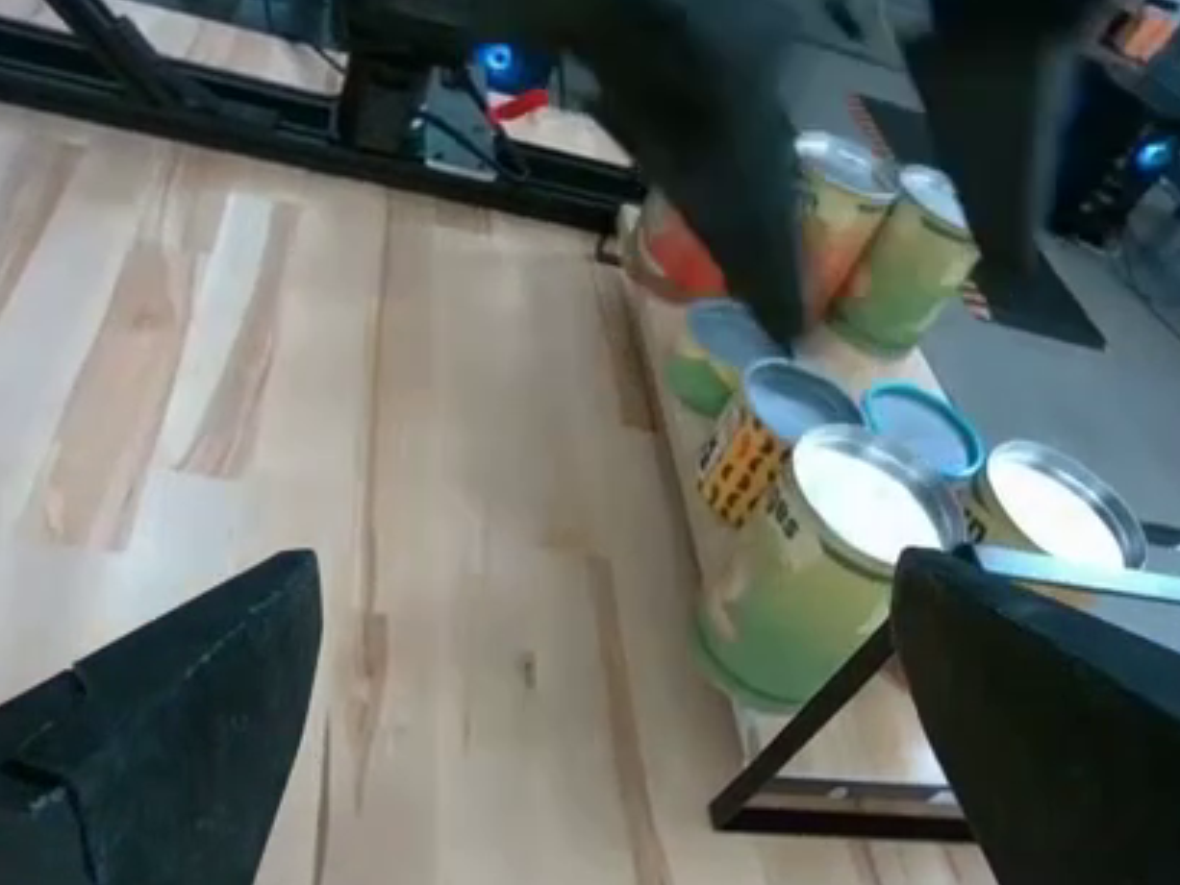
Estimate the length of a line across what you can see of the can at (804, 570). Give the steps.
Physical span ~ 12.5 cm
Endpoints: (708, 670), (915, 456)
Span in pixels = sqrt((915 - 708)**2 + (670 - 456)**2) = 298 px
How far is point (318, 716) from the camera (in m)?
0.37
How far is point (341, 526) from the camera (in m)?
0.43
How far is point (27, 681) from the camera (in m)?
0.34
